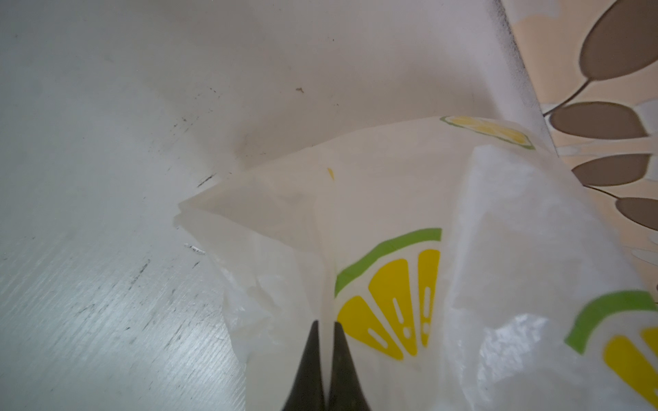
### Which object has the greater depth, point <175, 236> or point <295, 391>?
point <175, 236>

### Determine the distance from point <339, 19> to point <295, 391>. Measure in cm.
about 22 cm

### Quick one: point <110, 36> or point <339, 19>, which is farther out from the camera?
point <339, 19>

